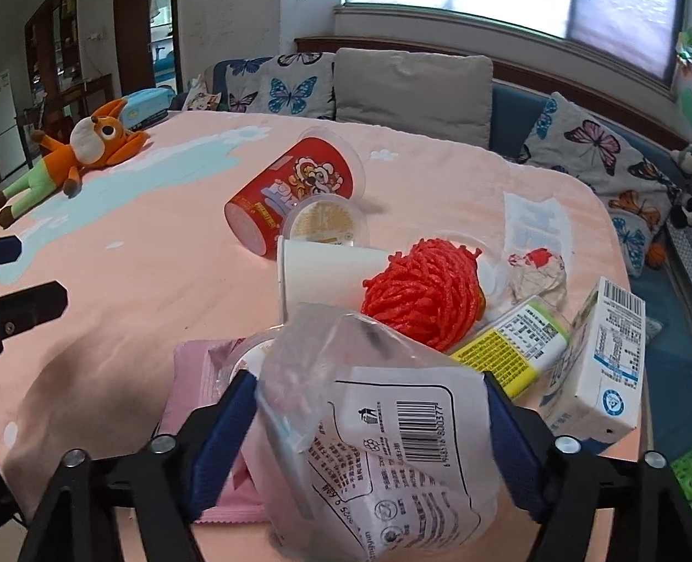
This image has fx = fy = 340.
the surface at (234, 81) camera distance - 131.3 centimetres
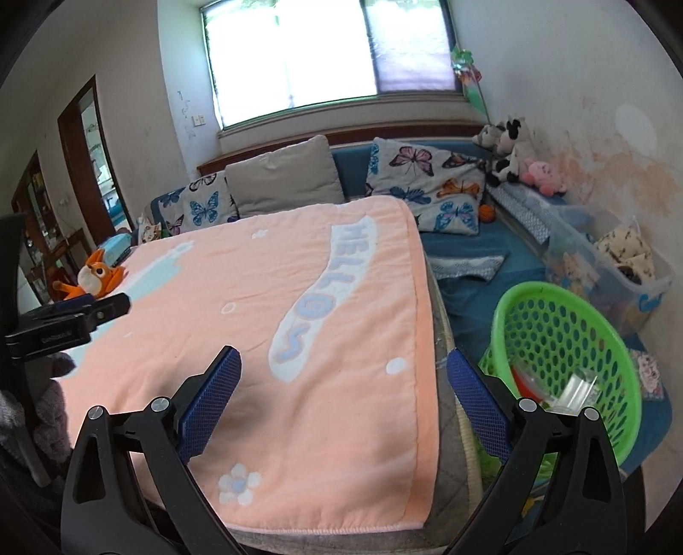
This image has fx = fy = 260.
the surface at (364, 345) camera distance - 29.0 centimetres
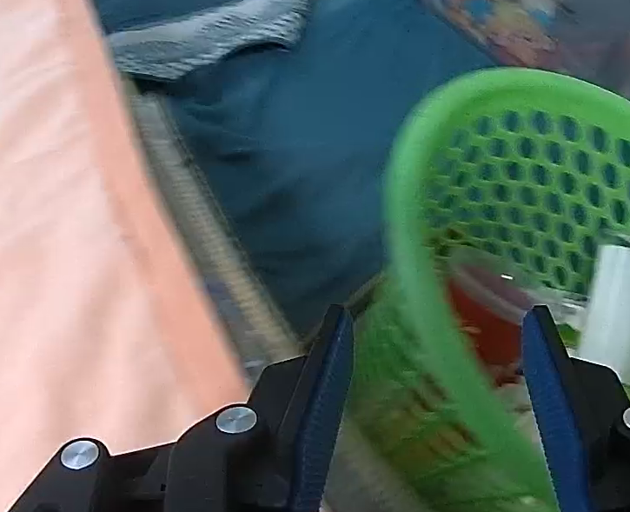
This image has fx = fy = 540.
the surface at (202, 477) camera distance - 7.0 centimetres
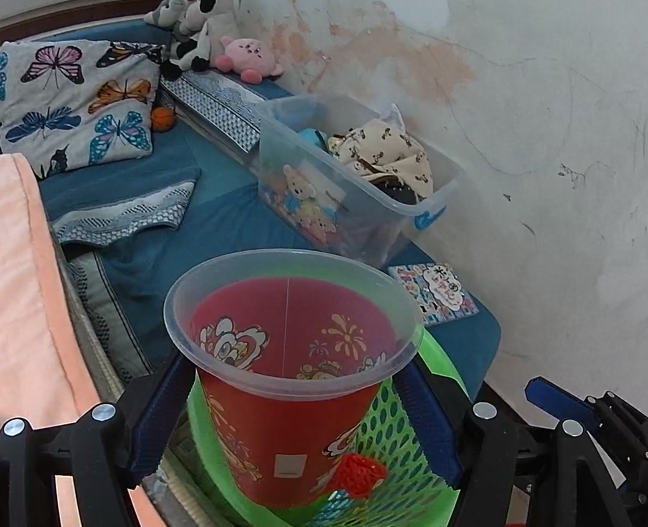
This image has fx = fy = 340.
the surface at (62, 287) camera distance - 23.9 centimetres
